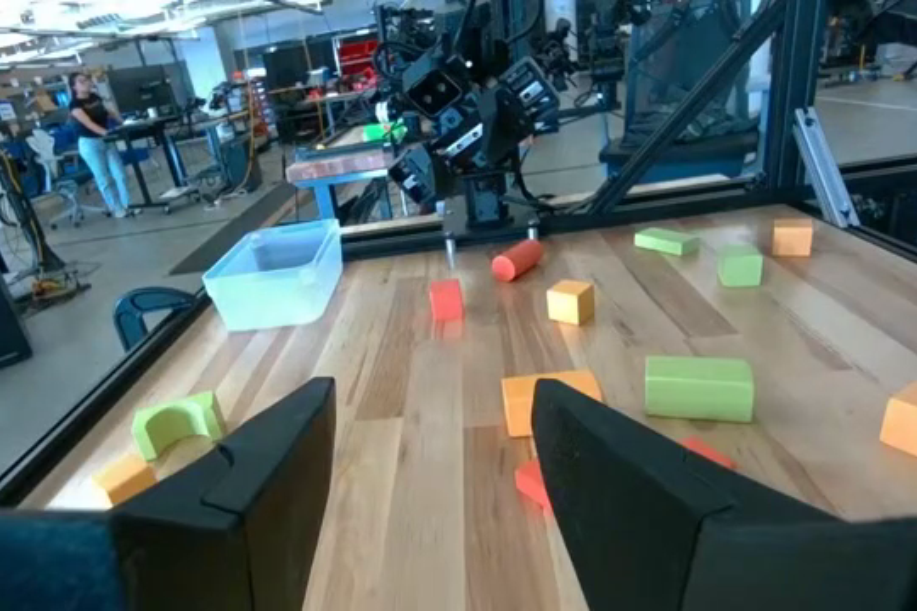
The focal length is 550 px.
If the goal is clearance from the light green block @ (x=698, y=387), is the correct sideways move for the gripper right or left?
left
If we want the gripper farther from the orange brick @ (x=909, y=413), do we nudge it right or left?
left
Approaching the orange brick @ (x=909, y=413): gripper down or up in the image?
down
